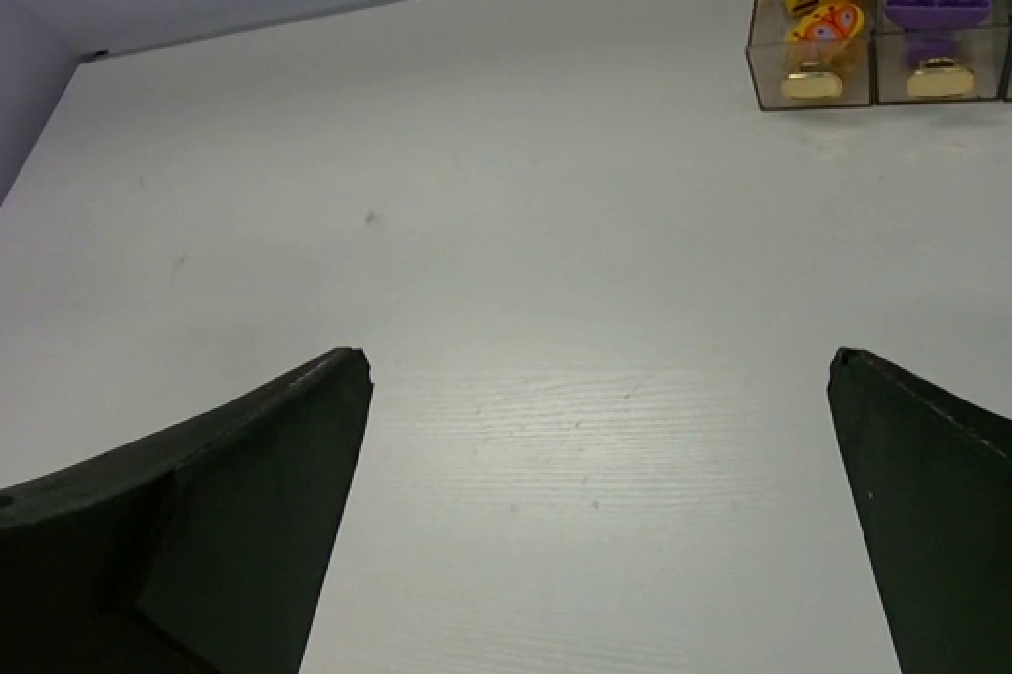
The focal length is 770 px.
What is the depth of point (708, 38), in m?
0.605
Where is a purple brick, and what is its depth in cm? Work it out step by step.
Pixel: (925, 0)
Edges: (885, 1), (989, 1)
Size in pixels = 989 − 885 = 104 px
True size ≈ 6.4 cm
Depth = focal length × true size ÷ size in pixels = 770 × 6.4 ÷ 104 = 47.4 cm
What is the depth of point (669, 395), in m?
0.469
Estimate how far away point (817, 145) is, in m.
0.524
